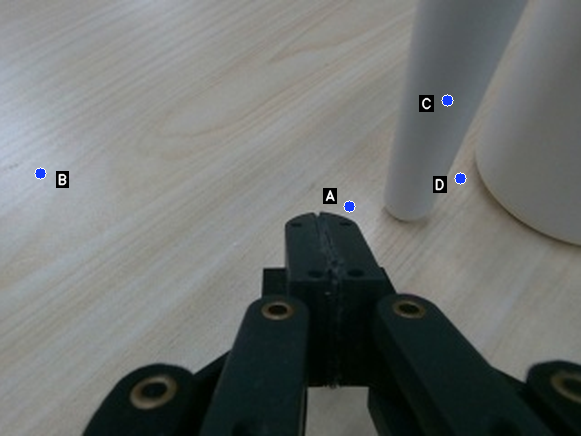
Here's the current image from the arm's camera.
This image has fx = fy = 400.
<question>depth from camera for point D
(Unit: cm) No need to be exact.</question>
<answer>Seen from the camera, point D lies at a depth of 16 centimeters.</answer>
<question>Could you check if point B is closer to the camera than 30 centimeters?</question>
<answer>yes</answer>
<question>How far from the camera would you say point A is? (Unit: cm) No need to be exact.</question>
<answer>From the lens, point A is about 15 centimeters away.</answer>
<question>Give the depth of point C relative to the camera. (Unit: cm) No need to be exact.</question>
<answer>Point C appears at a camera distance of 10 centimeters.</answer>
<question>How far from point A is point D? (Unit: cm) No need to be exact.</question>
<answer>A straight line from point D to point A would be 5 centimeters long.</answer>
